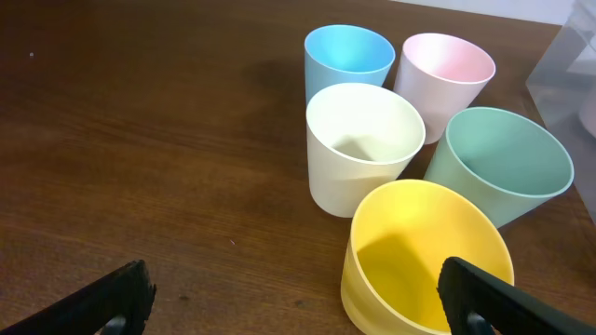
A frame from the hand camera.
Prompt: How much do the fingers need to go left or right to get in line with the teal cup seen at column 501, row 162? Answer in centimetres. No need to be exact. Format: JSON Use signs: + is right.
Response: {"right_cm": 16}

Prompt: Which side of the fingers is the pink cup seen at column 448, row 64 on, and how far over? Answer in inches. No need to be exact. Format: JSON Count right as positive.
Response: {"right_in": 6}

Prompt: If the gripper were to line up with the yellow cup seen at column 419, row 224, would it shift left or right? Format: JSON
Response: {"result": "right"}

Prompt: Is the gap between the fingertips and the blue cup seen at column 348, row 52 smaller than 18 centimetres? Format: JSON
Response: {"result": false}

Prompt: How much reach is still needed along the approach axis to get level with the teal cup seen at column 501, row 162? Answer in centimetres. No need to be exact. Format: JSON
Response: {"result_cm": 14}

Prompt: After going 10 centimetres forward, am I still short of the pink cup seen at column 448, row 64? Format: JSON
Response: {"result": true}

